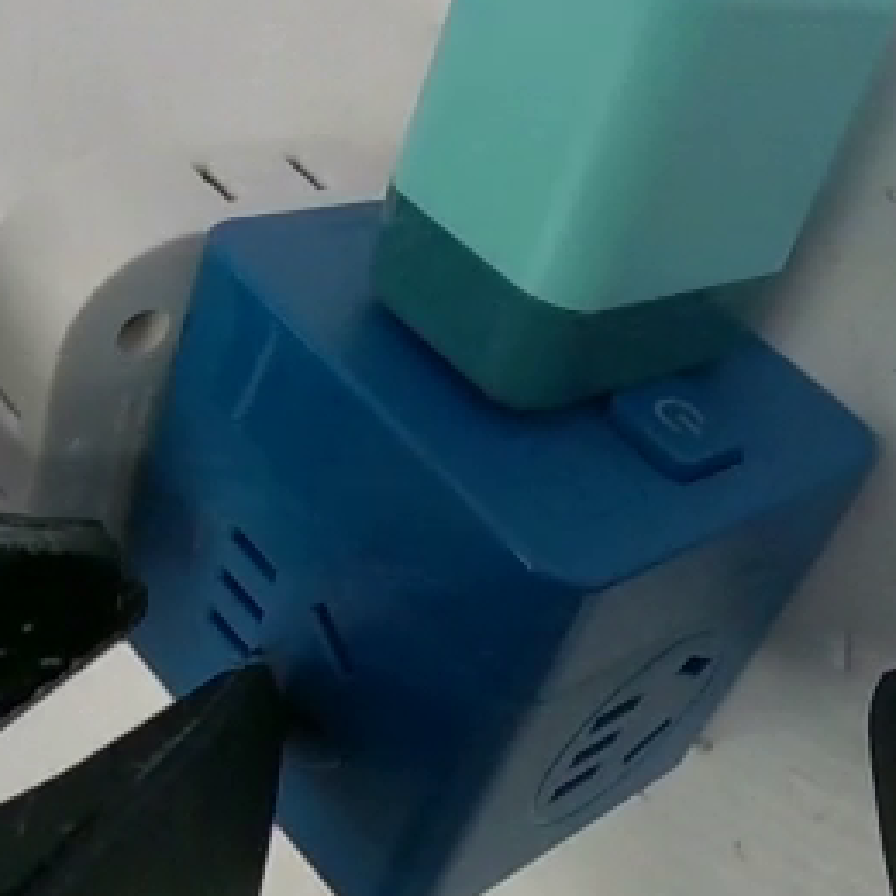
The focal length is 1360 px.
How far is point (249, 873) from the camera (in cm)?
13.7
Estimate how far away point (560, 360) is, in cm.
12.9
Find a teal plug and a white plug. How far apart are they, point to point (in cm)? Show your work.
Teal plug: pixel (656, 56), depth ≈ 11.2 cm
White plug: pixel (91, 263), depth ≈ 13.9 cm
Gap in the image plane ≈ 5.8 cm
Depth gap = 13.9 - 11.2 = 2.7 cm
Total distance = sqrt(gap in the image plane^2 + depth gap^2) = sqrt(5.8^2 + 2.7^2) = 6.4 cm
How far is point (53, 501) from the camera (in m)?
0.15
